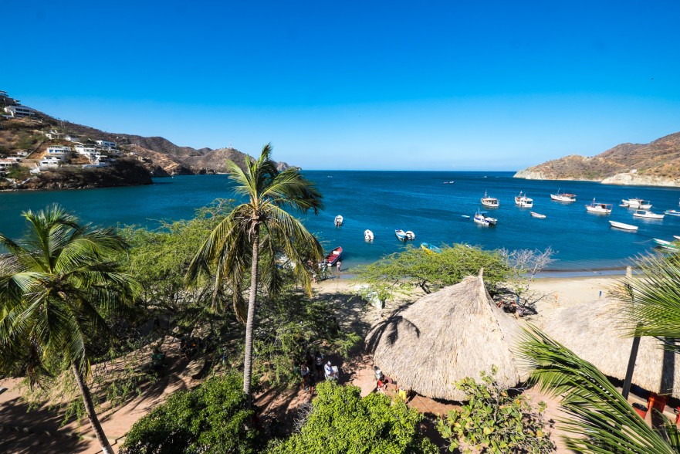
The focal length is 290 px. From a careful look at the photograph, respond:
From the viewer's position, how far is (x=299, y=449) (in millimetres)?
6457

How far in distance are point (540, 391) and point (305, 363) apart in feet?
30.5

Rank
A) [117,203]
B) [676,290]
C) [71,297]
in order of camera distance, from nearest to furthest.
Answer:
[676,290]
[71,297]
[117,203]

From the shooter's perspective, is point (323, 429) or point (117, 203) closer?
point (323, 429)

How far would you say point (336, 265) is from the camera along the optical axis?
29500mm

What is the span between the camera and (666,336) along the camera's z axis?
2668 mm

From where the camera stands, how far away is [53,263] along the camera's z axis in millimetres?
5773

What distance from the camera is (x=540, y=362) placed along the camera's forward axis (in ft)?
11.8

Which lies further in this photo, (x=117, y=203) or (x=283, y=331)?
(x=117, y=203)

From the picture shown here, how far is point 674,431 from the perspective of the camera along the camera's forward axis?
2.87 m

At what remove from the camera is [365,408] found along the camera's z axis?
7.40m

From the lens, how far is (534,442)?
23.1 feet

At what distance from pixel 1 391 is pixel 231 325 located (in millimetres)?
8403

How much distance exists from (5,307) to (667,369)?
17.3 m

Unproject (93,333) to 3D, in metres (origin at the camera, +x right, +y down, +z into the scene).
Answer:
(-5.15, 2.21, 6.07)

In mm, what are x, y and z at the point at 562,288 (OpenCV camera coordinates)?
(18642, 5146, 24422)

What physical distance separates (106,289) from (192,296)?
5.35 meters

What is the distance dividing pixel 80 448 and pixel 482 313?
1347 cm

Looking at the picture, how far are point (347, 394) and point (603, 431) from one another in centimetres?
578

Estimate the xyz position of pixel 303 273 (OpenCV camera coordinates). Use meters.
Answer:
(-0.89, 1.14, 7.13)

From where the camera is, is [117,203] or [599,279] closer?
[599,279]

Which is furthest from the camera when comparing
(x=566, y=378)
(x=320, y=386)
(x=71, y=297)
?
(x=320, y=386)

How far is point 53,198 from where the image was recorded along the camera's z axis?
2667 inches
